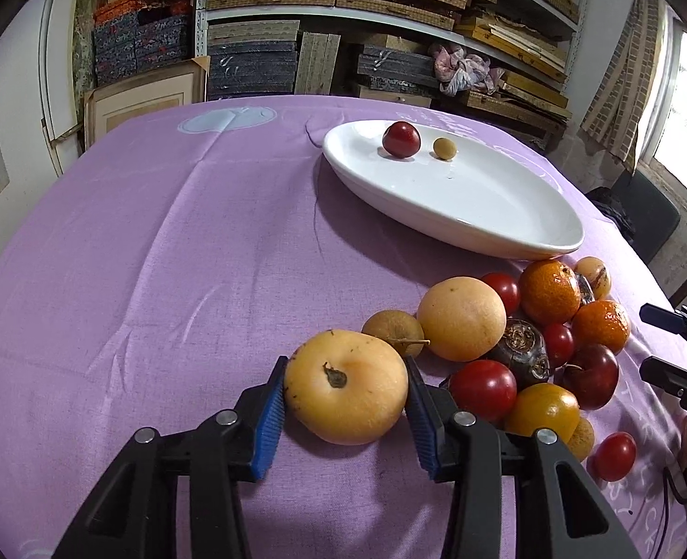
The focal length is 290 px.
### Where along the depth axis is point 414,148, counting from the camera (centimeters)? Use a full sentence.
The distance from the camera to point 414,148 is 27.9 centimeters.

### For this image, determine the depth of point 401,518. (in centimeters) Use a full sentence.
Looking through the camera, point 401,518 is about 8.6 centimeters away.

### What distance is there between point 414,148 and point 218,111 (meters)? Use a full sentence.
Point 414,148 and point 218,111 sit about 0.370 meters from each other.

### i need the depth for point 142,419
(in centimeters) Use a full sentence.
The z-distance from the camera to point 142,419 is 9.8 centimeters.

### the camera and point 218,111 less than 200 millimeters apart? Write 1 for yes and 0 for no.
0

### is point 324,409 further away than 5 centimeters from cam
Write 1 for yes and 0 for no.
1

